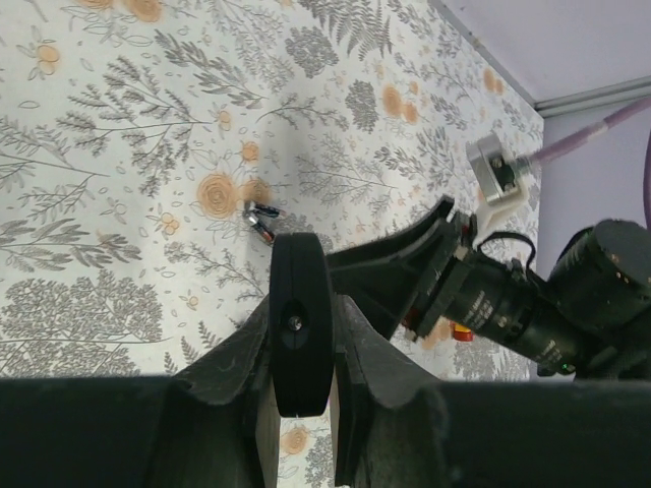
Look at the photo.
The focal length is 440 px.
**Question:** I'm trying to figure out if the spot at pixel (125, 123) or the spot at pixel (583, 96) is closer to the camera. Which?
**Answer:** the spot at pixel (125, 123)

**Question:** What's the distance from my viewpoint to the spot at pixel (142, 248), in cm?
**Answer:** about 33.5 cm

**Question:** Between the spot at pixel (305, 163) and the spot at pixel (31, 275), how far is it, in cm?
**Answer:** about 26.5 cm

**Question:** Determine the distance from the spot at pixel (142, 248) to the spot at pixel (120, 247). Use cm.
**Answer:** about 1.7 cm

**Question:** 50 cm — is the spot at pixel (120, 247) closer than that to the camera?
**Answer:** yes

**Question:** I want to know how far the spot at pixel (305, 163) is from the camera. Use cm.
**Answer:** about 45.4 cm

